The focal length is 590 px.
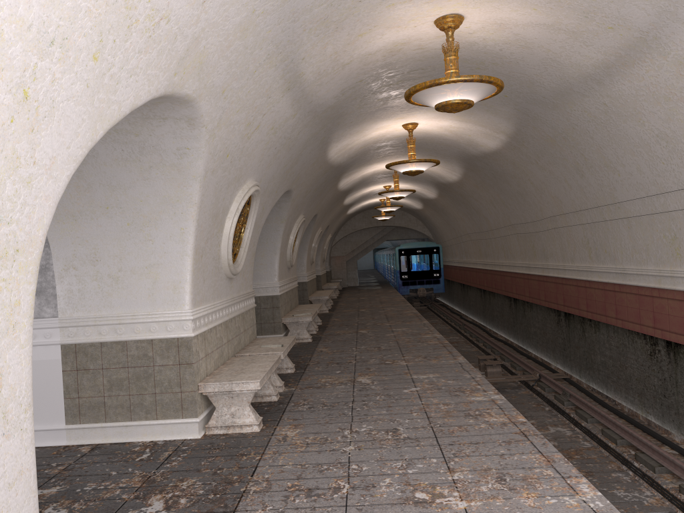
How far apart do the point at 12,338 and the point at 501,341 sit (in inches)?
594

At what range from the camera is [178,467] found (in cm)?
488

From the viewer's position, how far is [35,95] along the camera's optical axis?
2.60 m

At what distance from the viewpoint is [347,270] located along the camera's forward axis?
3268 cm

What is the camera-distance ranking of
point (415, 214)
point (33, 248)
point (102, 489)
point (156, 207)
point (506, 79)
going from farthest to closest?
point (415, 214)
point (506, 79)
point (156, 207)
point (102, 489)
point (33, 248)

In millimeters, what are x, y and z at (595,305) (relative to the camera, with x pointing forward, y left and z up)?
(10084, -4315, -836)

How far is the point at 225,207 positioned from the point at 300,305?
27.4 feet

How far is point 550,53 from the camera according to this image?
6627mm

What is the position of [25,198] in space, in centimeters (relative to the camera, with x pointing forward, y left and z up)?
(276, 148, 27)

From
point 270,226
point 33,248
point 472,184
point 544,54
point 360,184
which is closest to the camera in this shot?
point 33,248

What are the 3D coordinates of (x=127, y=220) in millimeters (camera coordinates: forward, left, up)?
(5551, 2012, 341)

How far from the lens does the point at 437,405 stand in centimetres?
633

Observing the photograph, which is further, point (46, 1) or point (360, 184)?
point (360, 184)

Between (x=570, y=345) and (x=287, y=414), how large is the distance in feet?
24.5

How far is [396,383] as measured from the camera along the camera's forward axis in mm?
7537

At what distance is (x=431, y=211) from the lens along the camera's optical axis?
2448 centimetres

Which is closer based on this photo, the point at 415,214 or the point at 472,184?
the point at 472,184

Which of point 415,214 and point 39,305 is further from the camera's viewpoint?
point 415,214

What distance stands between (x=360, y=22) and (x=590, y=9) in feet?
6.94

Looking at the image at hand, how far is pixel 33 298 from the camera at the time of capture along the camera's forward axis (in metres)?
2.95

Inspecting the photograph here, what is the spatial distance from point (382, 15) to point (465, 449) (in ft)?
13.1

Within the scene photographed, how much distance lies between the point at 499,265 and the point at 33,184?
15.3 meters

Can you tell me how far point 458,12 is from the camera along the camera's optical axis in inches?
233
